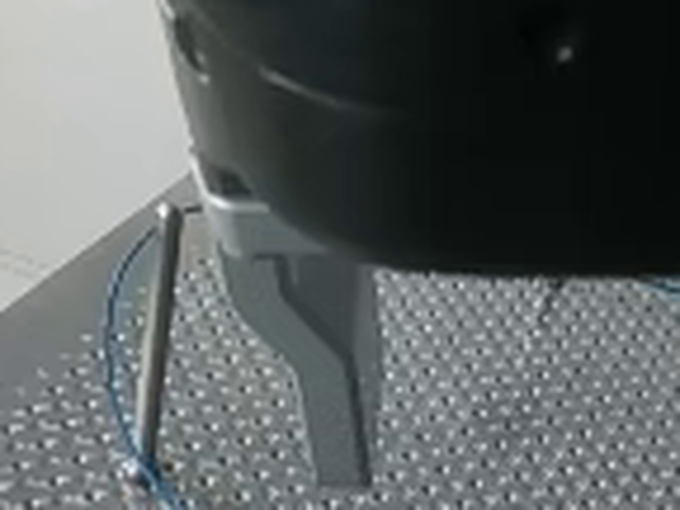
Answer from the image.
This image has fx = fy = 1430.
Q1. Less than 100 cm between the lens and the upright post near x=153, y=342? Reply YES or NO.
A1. YES

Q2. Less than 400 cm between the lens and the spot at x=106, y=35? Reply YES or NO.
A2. YES

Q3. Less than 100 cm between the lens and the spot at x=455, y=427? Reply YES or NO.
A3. YES

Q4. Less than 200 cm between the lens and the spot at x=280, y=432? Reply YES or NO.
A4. YES

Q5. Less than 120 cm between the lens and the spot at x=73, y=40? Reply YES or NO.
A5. NO

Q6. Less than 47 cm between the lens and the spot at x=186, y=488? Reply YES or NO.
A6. NO

